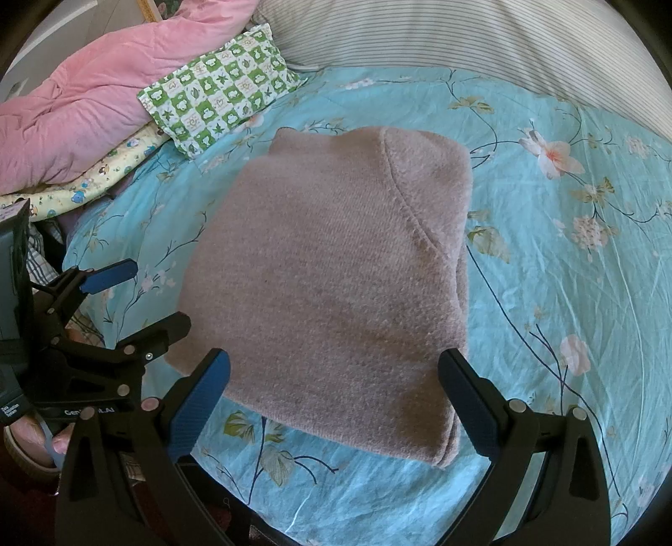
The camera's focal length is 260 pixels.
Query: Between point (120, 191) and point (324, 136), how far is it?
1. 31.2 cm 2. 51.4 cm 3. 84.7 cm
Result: 2
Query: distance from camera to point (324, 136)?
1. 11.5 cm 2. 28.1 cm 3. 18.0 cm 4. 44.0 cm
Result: 2
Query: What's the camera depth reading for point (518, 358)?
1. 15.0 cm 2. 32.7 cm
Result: 1
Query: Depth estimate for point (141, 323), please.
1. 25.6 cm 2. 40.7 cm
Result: 1
